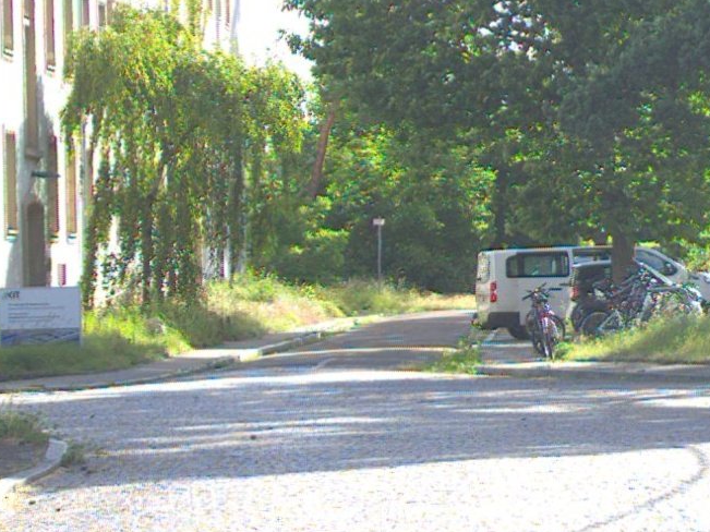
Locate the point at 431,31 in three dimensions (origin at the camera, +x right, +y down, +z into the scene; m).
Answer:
(1.38, -4.25, 68.07)

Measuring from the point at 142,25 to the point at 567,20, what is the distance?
50.4ft

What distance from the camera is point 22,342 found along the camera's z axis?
2415 inches

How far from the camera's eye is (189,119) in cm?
7801

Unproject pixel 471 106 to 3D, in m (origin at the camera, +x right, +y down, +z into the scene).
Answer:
(2.08, -2.82, 66.57)

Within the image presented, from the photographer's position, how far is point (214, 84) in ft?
257

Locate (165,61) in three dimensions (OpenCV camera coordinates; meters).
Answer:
(-3.90, -4.18, 77.25)

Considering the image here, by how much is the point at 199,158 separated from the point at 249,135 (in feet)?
4.86

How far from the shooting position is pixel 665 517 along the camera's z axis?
21.8 metres

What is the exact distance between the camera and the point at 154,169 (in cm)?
7873

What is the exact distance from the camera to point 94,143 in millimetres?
79938

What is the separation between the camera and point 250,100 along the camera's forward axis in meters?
78.0

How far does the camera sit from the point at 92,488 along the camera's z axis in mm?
27158

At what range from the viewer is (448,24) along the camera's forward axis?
221 ft

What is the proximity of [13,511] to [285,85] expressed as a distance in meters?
53.4
